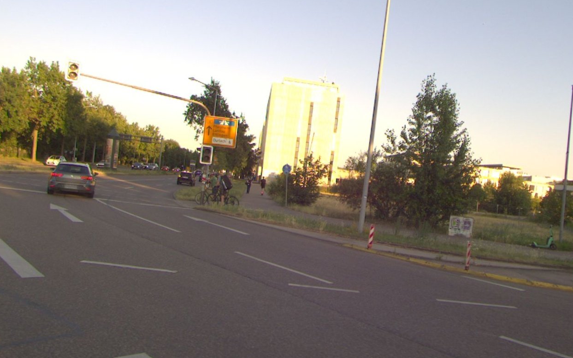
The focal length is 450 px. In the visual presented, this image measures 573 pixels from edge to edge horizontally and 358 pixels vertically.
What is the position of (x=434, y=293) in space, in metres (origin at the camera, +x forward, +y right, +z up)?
(7.87, 2.65, -1.97)

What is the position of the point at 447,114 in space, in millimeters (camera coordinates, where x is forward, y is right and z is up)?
(22367, 8138, 3125)

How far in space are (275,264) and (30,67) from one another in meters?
68.4

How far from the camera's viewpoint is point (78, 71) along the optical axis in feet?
78.6

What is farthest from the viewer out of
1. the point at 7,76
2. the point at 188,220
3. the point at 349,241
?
the point at 7,76

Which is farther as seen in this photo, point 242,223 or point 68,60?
point 68,60

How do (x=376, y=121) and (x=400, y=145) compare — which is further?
(x=400, y=145)

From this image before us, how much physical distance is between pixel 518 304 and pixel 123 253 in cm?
711

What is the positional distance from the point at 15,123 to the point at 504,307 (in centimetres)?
6360

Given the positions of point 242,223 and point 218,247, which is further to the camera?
point 242,223

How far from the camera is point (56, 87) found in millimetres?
64567

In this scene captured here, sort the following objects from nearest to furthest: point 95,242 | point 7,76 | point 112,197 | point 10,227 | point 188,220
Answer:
point 95,242
point 10,227
point 188,220
point 112,197
point 7,76

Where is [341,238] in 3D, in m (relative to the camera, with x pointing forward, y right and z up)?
(15.36, 1.90, -1.97)

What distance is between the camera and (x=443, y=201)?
893 inches

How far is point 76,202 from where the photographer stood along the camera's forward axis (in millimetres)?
18180

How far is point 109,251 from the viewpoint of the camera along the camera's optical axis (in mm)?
8458

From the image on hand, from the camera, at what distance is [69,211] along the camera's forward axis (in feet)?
47.7

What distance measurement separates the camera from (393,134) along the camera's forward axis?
24.1 m

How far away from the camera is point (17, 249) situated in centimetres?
768

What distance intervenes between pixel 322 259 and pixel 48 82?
67.0 m

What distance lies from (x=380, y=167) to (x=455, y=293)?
16908 mm

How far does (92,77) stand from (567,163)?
24.7 meters

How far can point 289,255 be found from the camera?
10396mm
